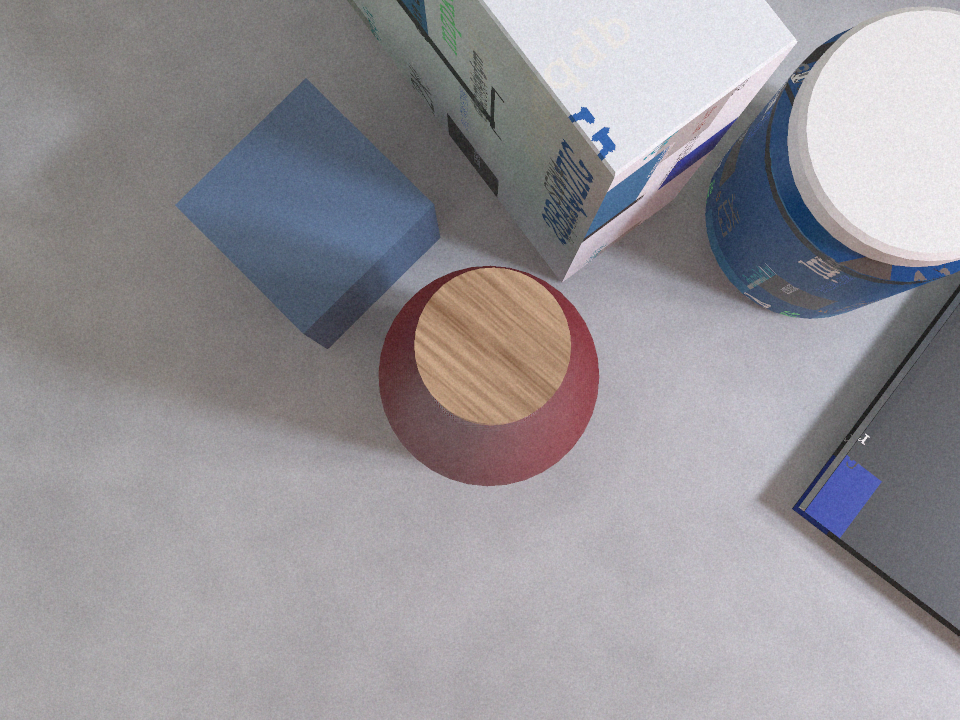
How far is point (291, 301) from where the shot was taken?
1.285ft

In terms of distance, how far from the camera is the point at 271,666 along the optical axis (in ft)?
1.457

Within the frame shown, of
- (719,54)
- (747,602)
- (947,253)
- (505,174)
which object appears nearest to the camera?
(719,54)

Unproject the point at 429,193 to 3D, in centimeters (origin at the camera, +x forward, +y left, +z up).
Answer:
(45.8, 2.0, 6.6)

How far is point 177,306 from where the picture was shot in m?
0.454

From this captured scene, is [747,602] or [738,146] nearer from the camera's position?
[738,146]

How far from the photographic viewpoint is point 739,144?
407mm

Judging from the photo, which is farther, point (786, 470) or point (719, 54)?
point (786, 470)

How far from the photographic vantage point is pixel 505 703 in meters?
0.443

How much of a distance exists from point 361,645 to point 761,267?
206mm

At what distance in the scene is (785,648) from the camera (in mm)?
445

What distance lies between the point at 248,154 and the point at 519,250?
0.379 feet

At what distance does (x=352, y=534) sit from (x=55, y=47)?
0.227 metres

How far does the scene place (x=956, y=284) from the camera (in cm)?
45.5

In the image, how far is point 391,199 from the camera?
1.293ft

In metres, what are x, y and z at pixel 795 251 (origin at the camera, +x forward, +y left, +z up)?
(0.365, -0.100, 0.034)

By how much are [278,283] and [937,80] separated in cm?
21.5
